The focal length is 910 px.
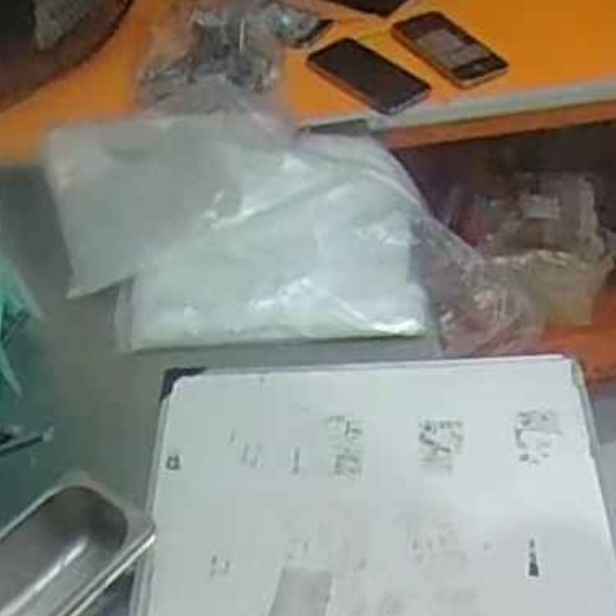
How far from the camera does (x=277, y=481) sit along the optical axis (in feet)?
2.531

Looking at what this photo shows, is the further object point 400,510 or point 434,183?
point 434,183

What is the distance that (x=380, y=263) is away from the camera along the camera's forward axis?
941 millimetres

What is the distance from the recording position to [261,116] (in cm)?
108.1

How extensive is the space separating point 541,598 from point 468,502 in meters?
0.103

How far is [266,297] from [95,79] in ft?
1.615

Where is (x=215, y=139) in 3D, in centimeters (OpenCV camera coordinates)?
(-10.1, -18.5, 103.5)

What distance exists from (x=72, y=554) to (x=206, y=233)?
368mm

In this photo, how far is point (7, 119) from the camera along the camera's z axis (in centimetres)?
120.2

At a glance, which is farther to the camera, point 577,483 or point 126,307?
point 126,307

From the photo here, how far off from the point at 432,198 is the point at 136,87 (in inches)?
21.09

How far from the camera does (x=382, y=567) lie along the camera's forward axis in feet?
2.287

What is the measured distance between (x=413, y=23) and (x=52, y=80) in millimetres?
479

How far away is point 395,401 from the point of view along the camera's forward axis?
32.31 inches

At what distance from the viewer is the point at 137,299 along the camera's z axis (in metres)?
0.933

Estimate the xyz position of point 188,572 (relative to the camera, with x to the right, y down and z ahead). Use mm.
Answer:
(-96, 212, 716)

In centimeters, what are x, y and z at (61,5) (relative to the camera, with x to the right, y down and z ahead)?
(-32.6, -39.8, 126.7)

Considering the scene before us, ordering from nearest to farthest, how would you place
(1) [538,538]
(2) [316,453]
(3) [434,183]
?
(1) [538,538], (2) [316,453], (3) [434,183]

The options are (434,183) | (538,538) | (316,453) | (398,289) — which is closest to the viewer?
(538,538)

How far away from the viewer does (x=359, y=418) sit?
81.1 centimetres

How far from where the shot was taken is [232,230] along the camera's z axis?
961 mm

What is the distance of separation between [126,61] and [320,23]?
26.5cm
